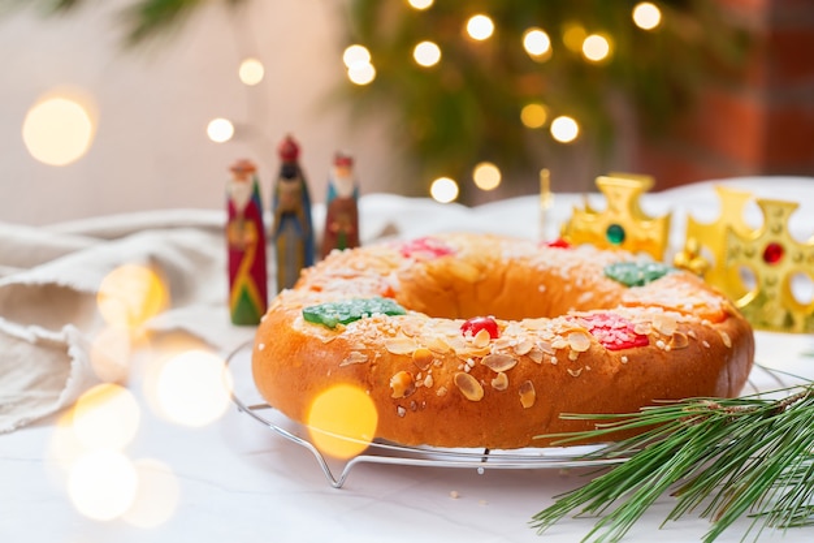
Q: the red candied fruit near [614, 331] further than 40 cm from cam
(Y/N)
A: Y
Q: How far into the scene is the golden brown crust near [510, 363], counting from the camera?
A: It's about 0.900 m away.
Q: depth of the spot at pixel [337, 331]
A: It's about 0.941 m away.
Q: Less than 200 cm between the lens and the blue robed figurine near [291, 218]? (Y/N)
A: Y
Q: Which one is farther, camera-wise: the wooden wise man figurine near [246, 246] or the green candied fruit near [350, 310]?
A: That's the wooden wise man figurine.
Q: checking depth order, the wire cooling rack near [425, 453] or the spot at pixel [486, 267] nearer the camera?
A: It's the wire cooling rack near [425, 453].
